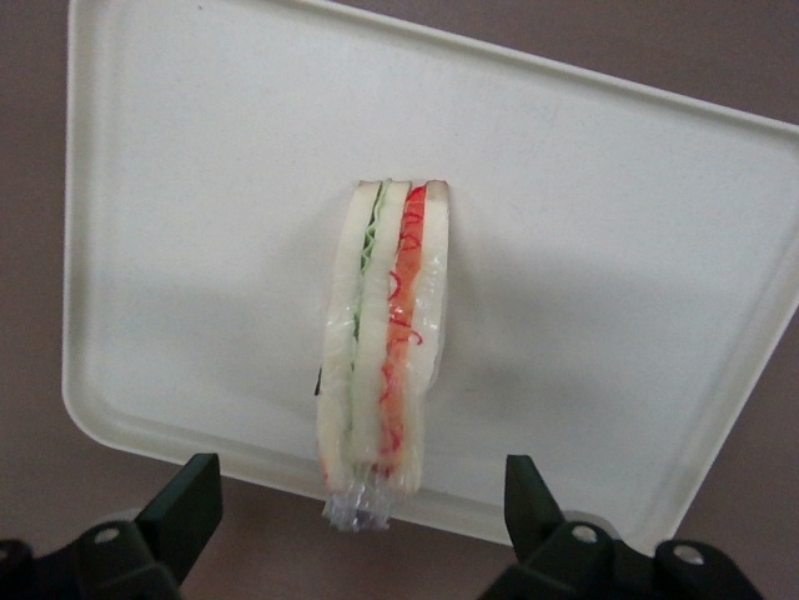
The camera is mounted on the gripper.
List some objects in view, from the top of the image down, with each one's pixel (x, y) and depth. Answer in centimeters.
- white tray: [624, 263]; 25.3 cm
- wrapped sandwich: [383, 336]; 19.7 cm

